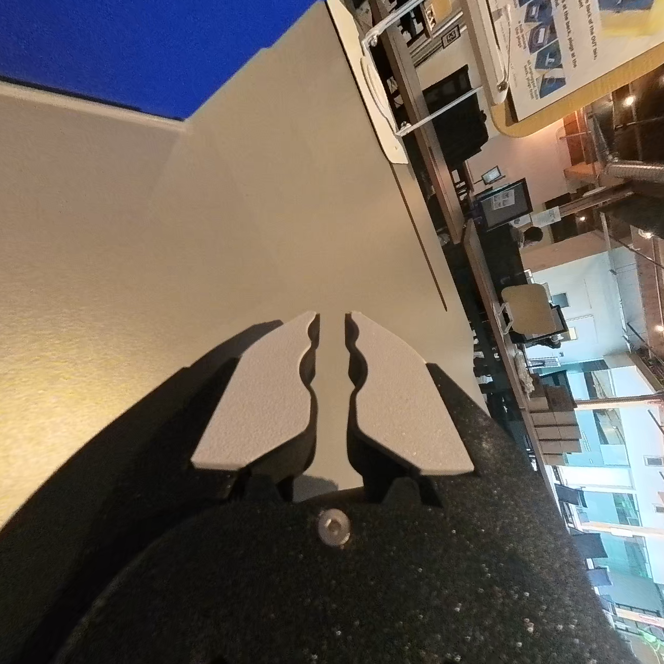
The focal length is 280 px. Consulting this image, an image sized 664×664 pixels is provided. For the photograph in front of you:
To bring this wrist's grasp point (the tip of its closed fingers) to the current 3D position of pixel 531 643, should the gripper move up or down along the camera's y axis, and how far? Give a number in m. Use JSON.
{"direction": "down", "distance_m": 0.052}

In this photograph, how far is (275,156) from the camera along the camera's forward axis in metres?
0.189

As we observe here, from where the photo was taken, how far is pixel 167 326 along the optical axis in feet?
0.347

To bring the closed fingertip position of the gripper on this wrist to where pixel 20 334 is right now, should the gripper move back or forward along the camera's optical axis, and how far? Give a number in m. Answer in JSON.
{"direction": "back", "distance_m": 0.068}

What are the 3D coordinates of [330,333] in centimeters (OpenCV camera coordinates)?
(-0.1, 0.1, 19.1)

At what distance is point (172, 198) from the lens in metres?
0.120

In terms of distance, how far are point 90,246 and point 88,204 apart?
15mm

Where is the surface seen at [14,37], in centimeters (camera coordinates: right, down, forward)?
(-8.2, -7.6, 7.2)

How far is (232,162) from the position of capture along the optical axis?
154mm

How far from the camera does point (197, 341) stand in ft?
0.373

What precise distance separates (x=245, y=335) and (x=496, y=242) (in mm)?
2545

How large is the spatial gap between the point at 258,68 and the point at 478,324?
6.210ft

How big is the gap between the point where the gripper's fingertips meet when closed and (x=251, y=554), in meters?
0.109

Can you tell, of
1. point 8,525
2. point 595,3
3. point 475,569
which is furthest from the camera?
point 595,3

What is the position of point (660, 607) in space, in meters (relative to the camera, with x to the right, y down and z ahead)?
(4.895, 4.107, 4.149)

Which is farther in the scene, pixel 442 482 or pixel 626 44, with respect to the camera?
pixel 626 44

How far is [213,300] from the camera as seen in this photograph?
12.4cm

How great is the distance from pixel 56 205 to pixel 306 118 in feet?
0.718

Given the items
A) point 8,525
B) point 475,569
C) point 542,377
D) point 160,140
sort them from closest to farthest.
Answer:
point 475,569 < point 8,525 < point 160,140 < point 542,377

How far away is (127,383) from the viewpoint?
9.1 centimetres

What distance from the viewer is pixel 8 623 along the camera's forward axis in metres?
0.062

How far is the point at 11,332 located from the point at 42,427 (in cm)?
2.6

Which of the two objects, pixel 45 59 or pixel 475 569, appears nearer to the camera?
pixel 475 569

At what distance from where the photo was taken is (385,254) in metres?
0.315

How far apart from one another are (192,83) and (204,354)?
109 millimetres

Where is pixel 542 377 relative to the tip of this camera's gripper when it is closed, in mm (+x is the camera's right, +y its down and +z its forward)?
(1906, 422, 2380)
